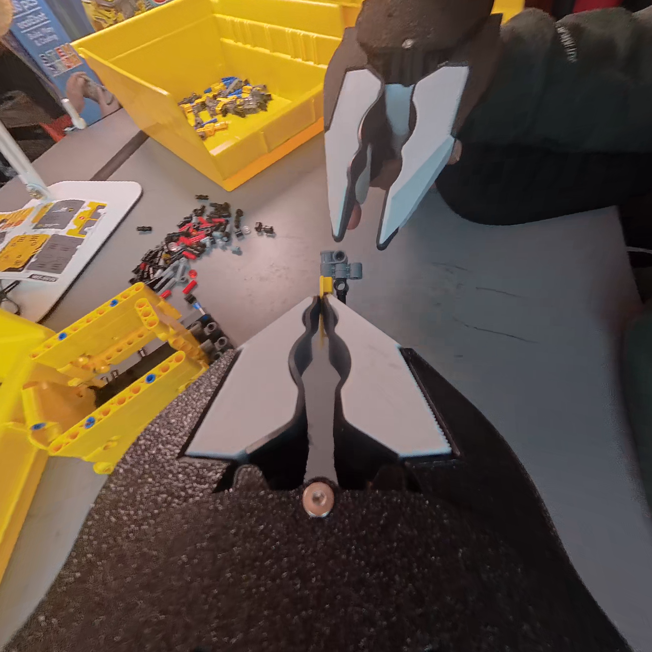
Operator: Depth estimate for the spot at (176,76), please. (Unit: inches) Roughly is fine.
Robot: Around 17 inches.
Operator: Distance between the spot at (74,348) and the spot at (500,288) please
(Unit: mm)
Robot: About 297 millimeters.
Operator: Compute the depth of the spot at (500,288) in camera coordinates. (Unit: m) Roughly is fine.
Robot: 0.22 meters from the camera.
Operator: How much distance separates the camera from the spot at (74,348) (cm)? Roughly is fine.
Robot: The spot at (74,348) sits about 16 centimeters away.
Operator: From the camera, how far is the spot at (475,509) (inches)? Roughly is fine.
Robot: The spot at (475,509) sits about 2 inches away.
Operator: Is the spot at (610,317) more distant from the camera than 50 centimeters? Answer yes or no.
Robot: No.
